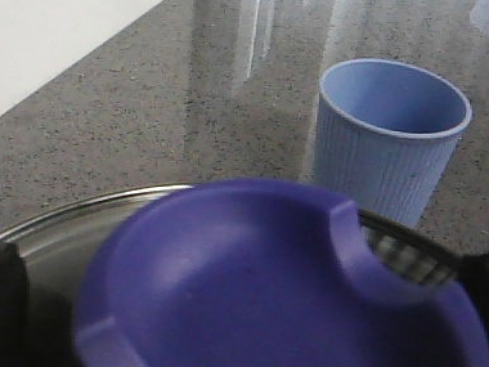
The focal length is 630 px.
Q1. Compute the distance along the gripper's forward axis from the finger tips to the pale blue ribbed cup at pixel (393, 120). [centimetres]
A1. 26.4 centimetres

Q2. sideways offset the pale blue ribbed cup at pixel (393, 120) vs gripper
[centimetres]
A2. Right: 9.5 centimetres

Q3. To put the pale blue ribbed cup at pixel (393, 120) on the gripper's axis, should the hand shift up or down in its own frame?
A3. Down

